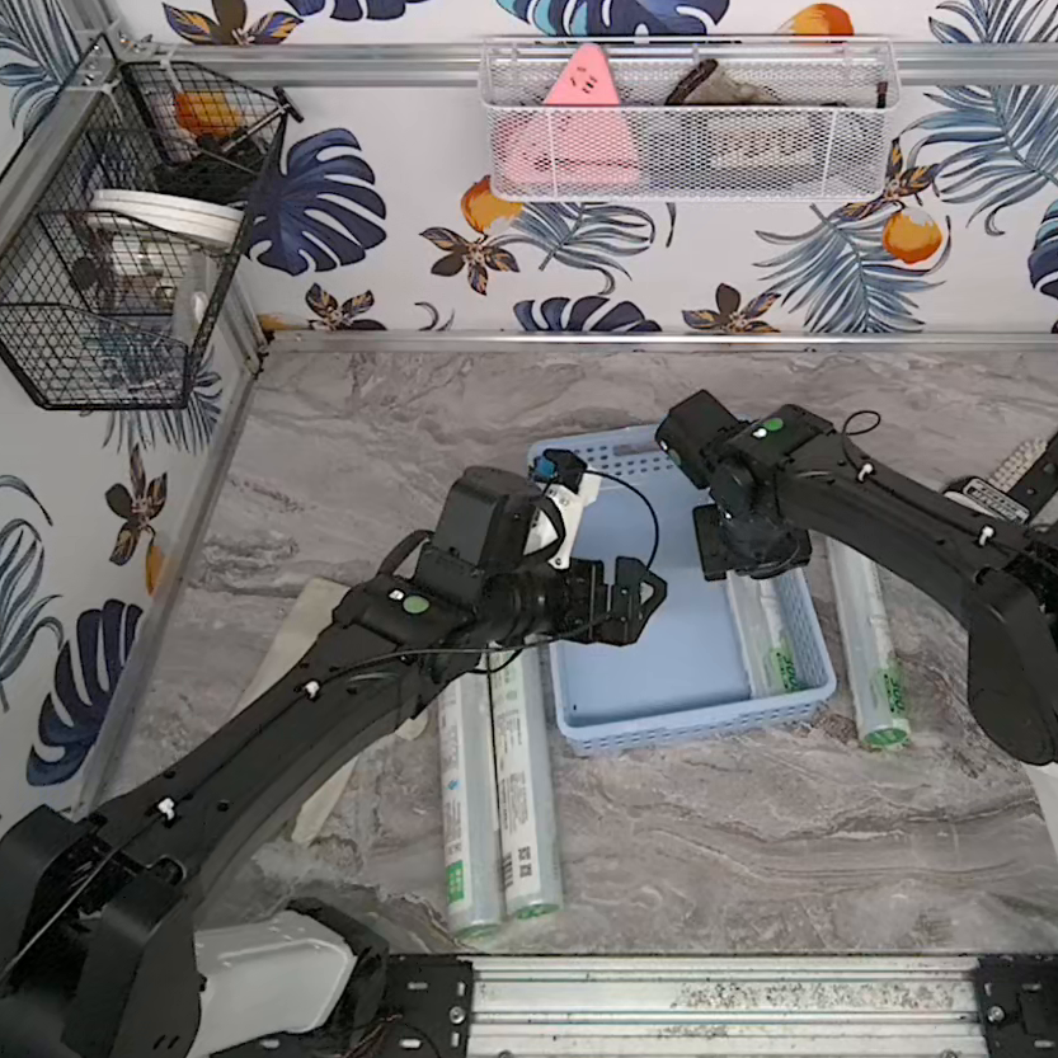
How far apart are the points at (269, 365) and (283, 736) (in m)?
0.837
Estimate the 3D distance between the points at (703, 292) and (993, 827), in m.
0.708
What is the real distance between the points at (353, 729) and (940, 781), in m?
0.579
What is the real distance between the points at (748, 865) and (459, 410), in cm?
62.4
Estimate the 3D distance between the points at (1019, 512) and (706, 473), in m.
0.455
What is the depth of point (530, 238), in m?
1.170
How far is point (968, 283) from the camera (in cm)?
122.2
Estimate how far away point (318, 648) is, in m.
0.558
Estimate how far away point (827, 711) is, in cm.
92.5
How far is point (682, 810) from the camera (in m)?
0.865
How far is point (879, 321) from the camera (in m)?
1.281
